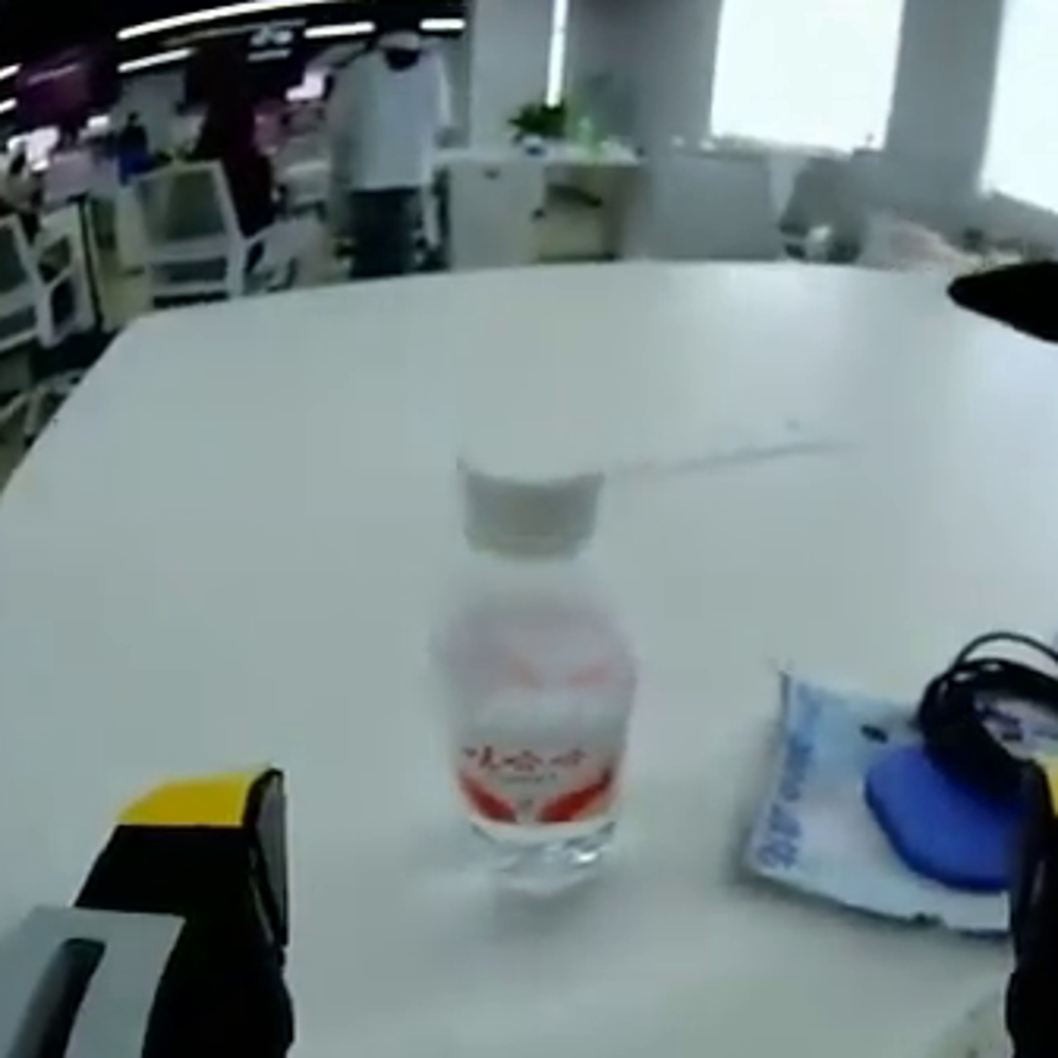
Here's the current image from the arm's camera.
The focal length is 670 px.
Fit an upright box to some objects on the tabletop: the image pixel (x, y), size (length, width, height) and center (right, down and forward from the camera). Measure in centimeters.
- clear plastic bottle: [533, 662], [5.0, 2.3, 17.3], [0.2, 6.8, 18.5] cm
- blue and white packet: [813, 829], [11.7, 10.8, 2.5], [14.8, 12.0, 23.7] cm

